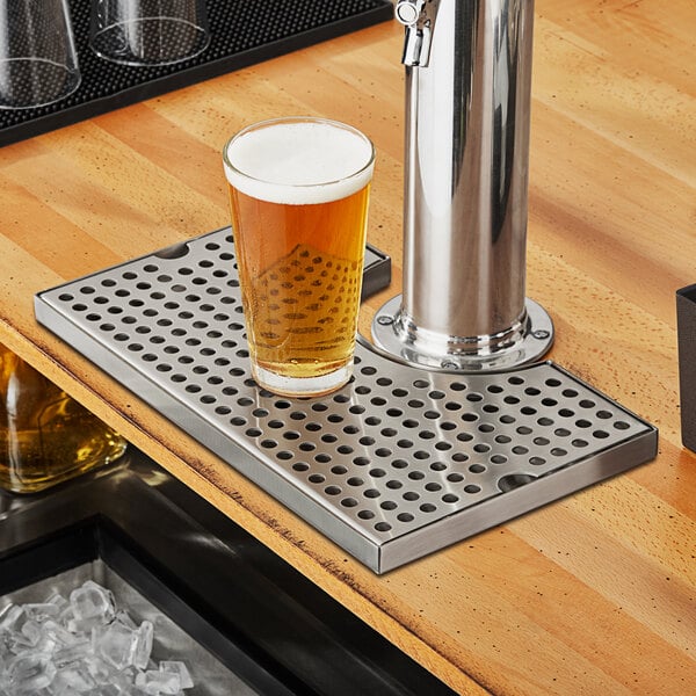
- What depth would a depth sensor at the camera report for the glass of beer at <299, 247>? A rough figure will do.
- approx. 1.3 meters
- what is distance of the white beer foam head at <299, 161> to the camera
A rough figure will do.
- approx. 1.3 meters
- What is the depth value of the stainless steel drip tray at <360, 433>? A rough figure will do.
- approx. 1.3 meters
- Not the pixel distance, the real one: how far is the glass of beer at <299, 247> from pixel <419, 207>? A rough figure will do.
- approx. 0.1 meters
